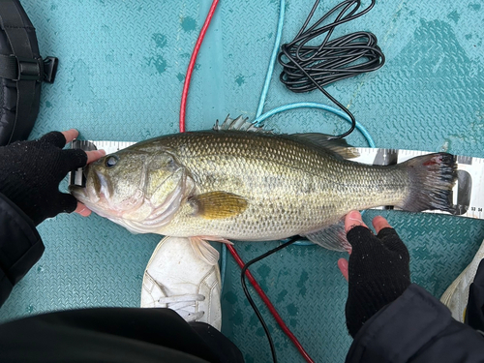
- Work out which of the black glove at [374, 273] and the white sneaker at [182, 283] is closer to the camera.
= black glove
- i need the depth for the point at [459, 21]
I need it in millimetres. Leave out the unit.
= 564
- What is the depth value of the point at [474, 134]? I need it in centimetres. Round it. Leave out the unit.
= 56
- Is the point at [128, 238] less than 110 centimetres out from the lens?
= yes
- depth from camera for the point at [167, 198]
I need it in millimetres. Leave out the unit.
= 459
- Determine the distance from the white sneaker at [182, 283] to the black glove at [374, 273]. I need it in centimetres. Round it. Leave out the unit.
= 28
